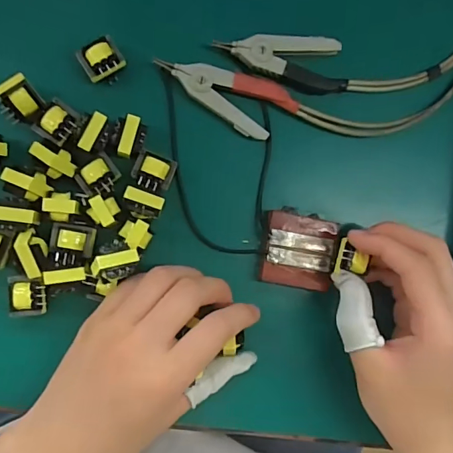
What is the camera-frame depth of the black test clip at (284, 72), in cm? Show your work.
Edges: (212, 45), (341, 50)
Physical size parallel to the image plane ≈ 8.8 cm
Size in pixels = √((341 − 212)² + (50 − 45)²) = 129 px
Focal length ≈ 450 px
Depth = focal length × physical size ÷ size in pixels = 450 × 8.8 ÷ 129 = 30.7 cm
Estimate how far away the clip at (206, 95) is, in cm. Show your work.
Edges: (155, 59), (266, 140)
Physical size parallel to the image plane ≈ 9.1 cm
Size in pixels = √((266 − 155)² + (140 − 59)²) = 137 px
Depth = focal length × physical size ÷ size in pixels = 450 × 9.1 ÷ 137 = 29.9 cm
